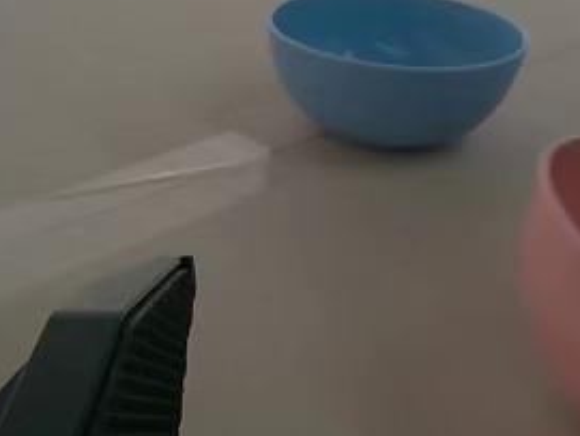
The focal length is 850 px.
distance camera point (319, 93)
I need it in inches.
16.7 inches

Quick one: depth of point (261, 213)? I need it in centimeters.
38.5 centimeters

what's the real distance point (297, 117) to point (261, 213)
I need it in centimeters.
10.8 centimeters

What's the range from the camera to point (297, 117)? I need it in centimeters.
47.6 centimeters

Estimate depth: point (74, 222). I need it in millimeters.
374 millimeters

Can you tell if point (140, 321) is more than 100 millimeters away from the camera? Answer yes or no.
No

